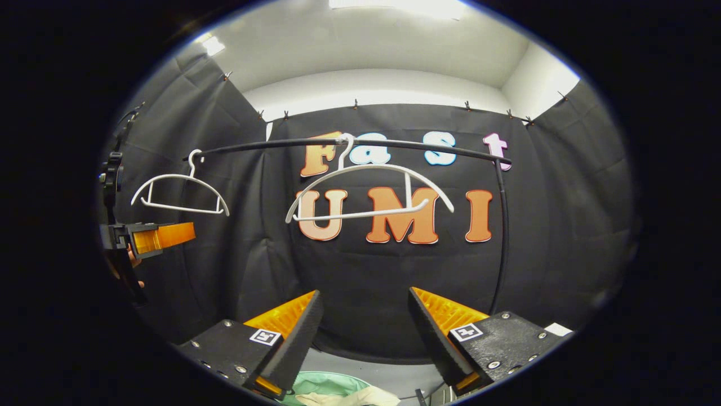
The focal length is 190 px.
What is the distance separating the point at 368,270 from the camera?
97.6cm

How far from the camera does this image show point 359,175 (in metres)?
1.071

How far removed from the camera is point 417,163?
1.028 metres

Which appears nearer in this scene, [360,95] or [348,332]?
[348,332]

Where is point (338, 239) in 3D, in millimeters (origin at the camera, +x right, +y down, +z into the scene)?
(-137, 213, 1042)

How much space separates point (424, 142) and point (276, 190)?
107.7cm

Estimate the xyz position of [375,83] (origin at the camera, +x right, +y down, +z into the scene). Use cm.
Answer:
(15.0, -156.8, 155.6)

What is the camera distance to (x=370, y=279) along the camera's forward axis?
966mm

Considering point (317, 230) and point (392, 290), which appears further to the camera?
point (317, 230)

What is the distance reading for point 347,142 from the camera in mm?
395

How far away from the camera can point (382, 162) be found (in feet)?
3.498

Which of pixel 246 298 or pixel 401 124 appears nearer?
pixel 246 298

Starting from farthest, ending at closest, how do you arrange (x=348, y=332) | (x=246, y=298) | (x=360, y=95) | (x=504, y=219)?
1. (x=360, y=95)
2. (x=348, y=332)
3. (x=246, y=298)
4. (x=504, y=219)

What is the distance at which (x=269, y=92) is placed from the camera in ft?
5.891

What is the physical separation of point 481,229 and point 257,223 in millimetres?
1395

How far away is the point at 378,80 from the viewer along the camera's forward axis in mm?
1604

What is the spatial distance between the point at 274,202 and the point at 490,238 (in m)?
1.435

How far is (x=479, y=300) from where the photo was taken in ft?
2.574

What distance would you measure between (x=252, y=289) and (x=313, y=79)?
2.558m

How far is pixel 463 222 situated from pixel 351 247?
26.39 inches

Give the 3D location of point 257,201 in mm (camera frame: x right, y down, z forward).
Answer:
(-705, -46, 1072)

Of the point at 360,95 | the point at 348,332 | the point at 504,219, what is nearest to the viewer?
the point at 504,219

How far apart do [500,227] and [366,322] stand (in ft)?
3.489
